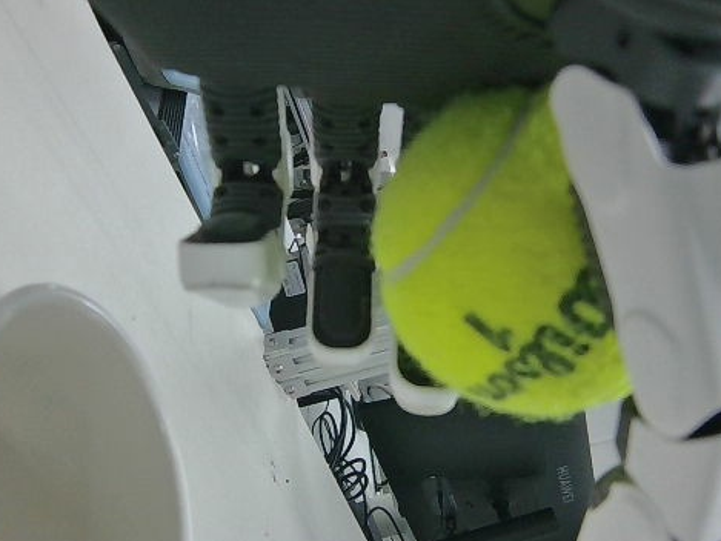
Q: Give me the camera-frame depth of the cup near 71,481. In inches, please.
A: ~9.2 in
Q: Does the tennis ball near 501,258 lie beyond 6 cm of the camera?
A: yep
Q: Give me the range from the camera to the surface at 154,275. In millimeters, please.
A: ~467 mm
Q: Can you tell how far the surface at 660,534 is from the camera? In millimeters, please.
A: ~95 mm
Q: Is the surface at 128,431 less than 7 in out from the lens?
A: nope
